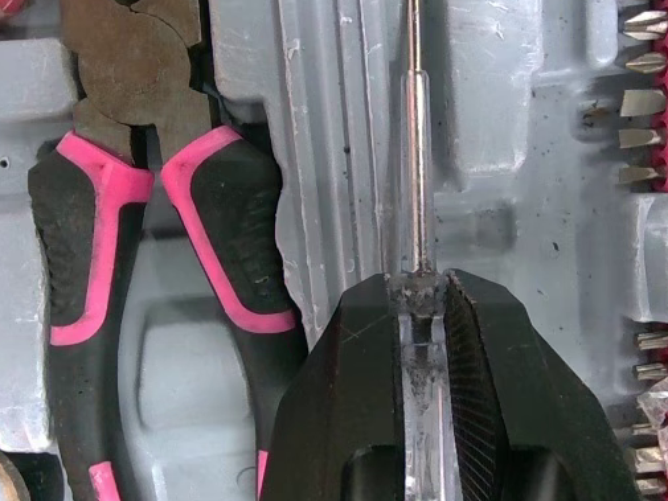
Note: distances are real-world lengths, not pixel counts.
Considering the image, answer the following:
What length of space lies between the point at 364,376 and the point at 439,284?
0.04 m

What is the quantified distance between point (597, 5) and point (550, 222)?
0.05 m

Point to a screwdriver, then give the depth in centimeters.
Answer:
(410, 130), 10.4 centimeters

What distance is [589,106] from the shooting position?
110 millimetres

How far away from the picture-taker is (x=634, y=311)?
11.3 centimetres

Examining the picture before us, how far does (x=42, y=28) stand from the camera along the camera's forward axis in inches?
4.29

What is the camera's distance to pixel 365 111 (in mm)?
104

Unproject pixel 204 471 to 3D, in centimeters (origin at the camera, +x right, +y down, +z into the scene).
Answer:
(-3.1, 5.3, 12.6)

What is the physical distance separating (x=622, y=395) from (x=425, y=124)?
0.08m

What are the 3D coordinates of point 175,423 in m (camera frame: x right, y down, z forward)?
(-0.036, 0.040, 0.123)

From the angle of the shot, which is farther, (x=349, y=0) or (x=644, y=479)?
(x=644, y=479)

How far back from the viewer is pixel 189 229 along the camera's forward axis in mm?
107

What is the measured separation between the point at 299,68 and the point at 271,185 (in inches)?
0.95

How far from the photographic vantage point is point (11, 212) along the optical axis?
114 mm

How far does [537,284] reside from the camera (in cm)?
11.8

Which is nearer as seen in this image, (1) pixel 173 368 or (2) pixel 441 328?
(2) pixel 441 328

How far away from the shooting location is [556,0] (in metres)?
0.11
